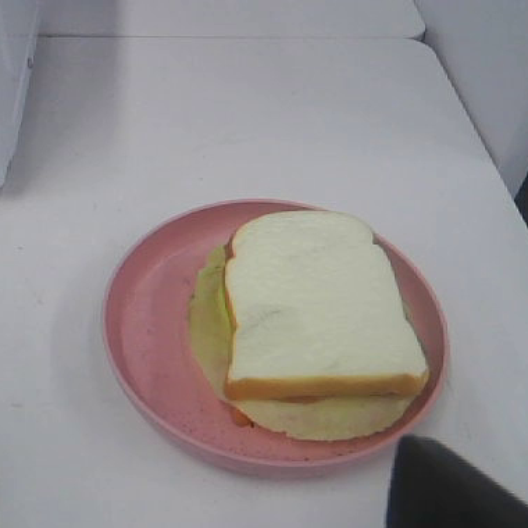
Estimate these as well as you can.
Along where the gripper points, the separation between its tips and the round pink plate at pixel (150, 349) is 30 cm.
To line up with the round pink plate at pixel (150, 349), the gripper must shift left.
